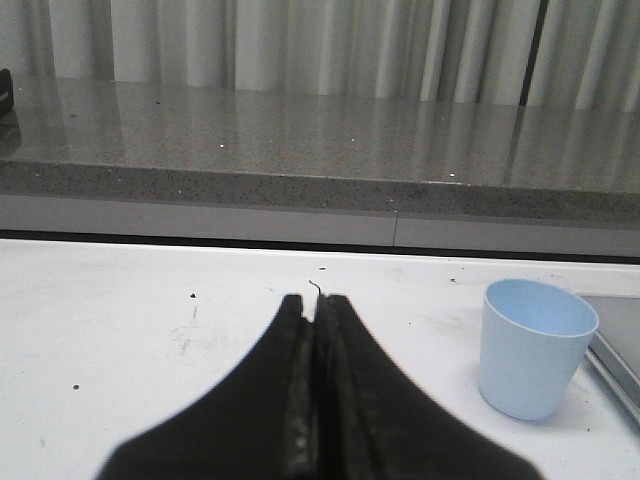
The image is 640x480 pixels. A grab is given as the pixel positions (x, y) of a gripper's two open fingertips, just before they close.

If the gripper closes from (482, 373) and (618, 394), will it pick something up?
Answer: No

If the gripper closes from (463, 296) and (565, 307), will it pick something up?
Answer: No

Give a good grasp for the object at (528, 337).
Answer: [[469, 318], [598, 360]]

